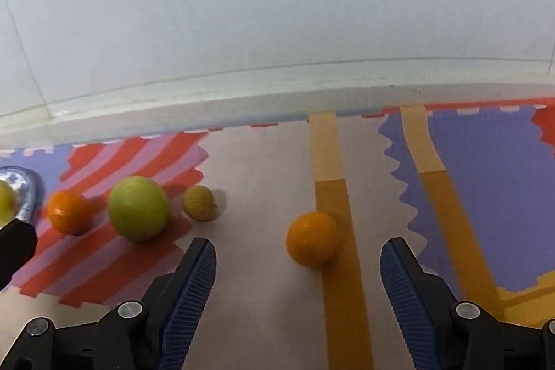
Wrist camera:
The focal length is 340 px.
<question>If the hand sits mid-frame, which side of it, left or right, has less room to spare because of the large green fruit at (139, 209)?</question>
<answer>left</answer>
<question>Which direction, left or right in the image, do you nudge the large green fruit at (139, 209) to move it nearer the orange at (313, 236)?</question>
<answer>right</answer>
